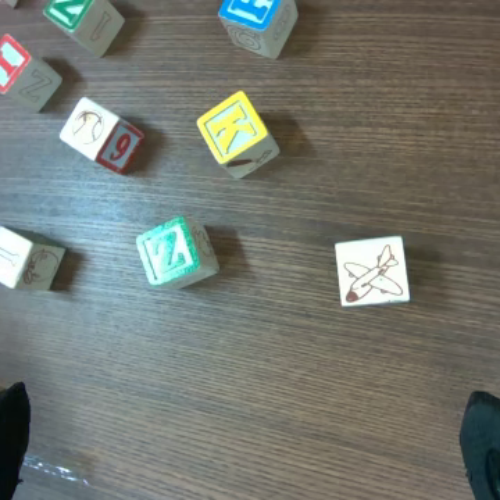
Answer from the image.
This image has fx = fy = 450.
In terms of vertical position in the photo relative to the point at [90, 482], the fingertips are further up.
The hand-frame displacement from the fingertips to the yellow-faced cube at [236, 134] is 0.6 centimeters left, 2.9 centimeters up and 16.1 centimeters forward.
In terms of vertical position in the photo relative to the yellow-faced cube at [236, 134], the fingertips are further down.
